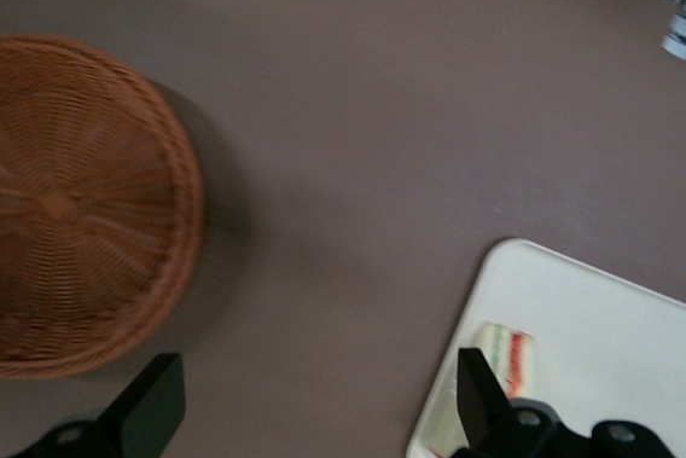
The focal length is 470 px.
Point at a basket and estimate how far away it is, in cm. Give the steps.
Position in the image: (83, 202)
Edge pixels: (102, 52), (102, 364)
Size in the image = 364 - 52 = 312 px
Actual size: about 26.7 cm
Depth = focal length * actual size / size in the image = 470 * 26.7 / 312 = 40.2 cm
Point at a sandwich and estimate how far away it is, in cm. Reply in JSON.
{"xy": [507, 353], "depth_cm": 46.0}
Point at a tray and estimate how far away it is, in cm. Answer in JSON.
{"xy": [627, 346], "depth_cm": 46.6}
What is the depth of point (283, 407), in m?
0.461
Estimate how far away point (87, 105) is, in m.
0.438
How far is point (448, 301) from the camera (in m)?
0.464
